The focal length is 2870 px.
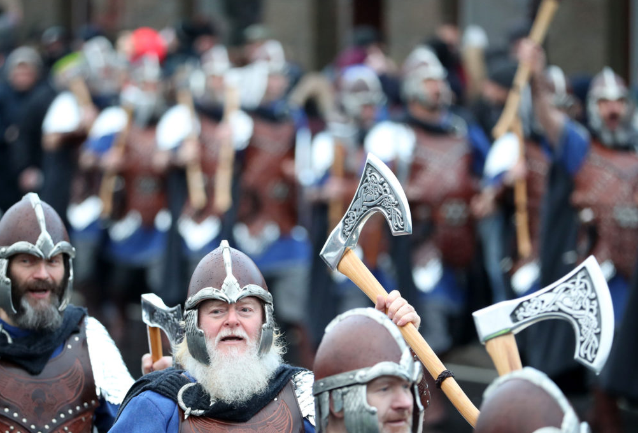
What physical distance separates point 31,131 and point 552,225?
344 inches

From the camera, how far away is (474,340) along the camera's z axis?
19.2 metres

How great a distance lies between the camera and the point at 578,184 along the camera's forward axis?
16.1m

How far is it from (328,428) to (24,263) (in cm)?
312

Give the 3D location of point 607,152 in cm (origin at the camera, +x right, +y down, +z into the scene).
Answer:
(161, -36, 1600)

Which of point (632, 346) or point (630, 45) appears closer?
point (632, 346)

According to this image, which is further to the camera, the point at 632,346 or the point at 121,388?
the point at 632,346

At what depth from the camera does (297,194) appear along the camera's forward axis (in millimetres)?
20454

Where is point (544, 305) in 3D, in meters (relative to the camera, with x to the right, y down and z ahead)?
(0.54, 0.21, 6.83)

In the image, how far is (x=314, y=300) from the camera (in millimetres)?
18733

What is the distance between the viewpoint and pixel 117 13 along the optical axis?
3702 centimetres

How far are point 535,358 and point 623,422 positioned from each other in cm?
82

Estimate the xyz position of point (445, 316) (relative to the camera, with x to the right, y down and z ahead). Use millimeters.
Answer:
(795, 627, 18040)

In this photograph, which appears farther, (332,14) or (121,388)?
(332,14)

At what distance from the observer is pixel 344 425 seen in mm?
6616

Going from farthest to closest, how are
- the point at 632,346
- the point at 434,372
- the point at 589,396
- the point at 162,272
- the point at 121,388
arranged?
the point at 162,272, the point at 589,396, the point at 632,346, the point at 121,388, the point at 434,372

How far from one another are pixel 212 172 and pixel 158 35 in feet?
36.1

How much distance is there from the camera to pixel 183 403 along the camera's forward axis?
8.22 m

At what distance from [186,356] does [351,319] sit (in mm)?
1898

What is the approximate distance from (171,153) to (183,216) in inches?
20.0

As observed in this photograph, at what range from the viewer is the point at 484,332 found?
6.89 meters

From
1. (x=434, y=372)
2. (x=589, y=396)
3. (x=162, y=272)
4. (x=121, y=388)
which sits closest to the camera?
(x=434, y=372)

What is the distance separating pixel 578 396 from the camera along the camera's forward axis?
18.4 meters
